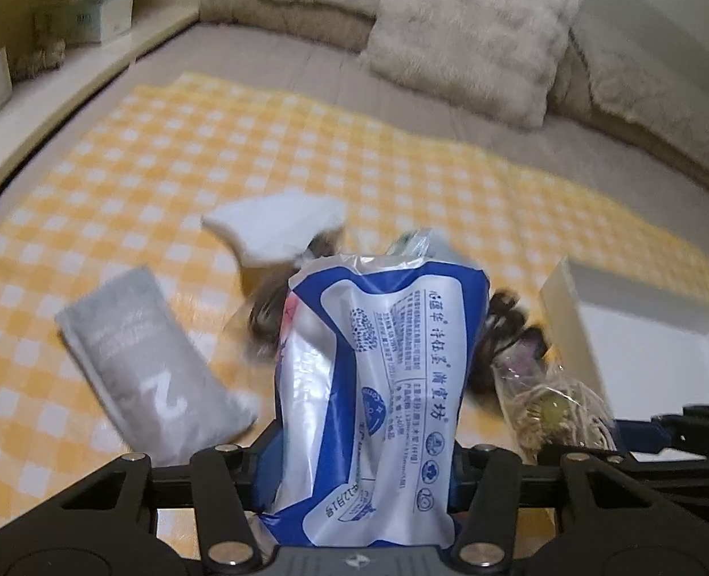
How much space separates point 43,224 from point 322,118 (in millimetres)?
364

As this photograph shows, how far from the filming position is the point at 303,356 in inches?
5.34

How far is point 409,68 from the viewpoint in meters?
0.674

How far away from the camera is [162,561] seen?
5.1 centimetres

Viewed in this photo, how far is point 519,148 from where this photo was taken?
63.9 centimetres

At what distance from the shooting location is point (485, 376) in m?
0.287

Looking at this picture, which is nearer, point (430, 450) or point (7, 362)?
point (430, 450)

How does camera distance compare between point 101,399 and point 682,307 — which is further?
point 682,307

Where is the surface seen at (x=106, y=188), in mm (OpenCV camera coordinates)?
(-225, -96, 334)

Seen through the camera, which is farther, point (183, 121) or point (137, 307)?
point (183, 121)

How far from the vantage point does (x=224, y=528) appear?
6.4 centimetres

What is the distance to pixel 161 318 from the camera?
0.811 feet

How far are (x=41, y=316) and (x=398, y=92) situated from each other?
0.634 meters

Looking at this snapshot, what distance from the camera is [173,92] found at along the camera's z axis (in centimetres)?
47.7

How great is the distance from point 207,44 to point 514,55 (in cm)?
53.3

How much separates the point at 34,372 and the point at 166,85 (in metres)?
0.433

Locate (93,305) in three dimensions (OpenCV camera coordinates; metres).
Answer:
(-0.167, 0.008, 0.236)
